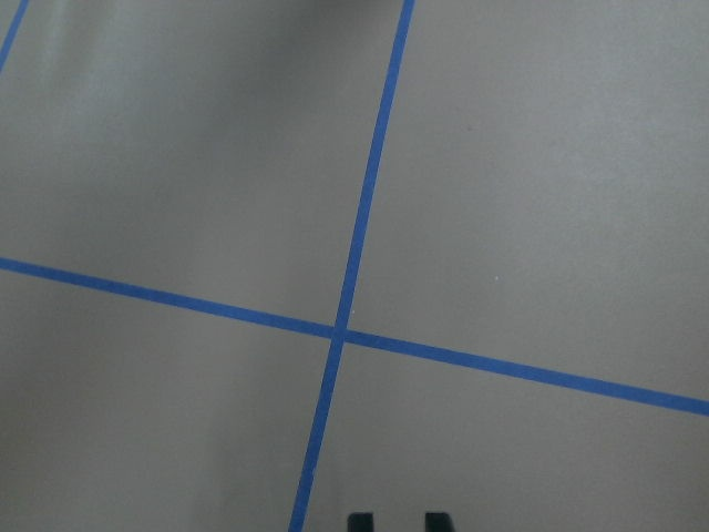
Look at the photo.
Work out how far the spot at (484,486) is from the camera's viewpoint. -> roughly 371 mm
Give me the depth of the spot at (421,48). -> roughly 458 mm
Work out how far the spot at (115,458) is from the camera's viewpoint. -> roughly 414 mm
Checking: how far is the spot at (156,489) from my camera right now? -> roughly 404 mm
